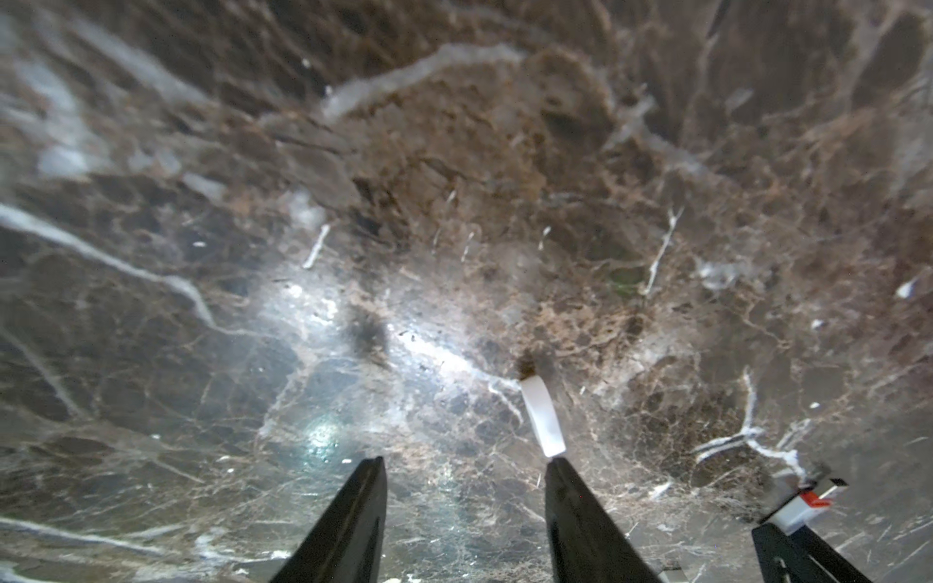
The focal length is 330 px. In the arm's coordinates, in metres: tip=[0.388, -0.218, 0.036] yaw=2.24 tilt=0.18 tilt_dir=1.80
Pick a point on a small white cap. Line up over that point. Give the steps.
Small white cap: at (539, 403)
Going straight down, the gripper lands at: (451, 410)
Offset right in the picture ≈ 0.026 m
Offset up in the picture ≈ 0.013 m
Picture right, in the arm's axes = (cos(yaw), sin(yaw)) = (cos(2.24), sin(2.24)) = (-0.620, 0.784)
Picture up, in the arm's axes = (-sin(yaw), cos(yaw)) = (-0.784, -0.620)
Move = offset right × picture right + offset up × picture up = 0.026 × (-0.620, 0.784) + 0.013 × (-0.784, -0.620) = (-0.026, 0.012) m
Target = tip + move = (0.388, -0.218) + (-0.026, 0.012) = (0.362, -0.206) m
Distance to move = √((-0.026)² + 0.012²) = 0.029 m
Lined up before moving (within 0.02 m)? 0.029 ≥ 0.02, so no
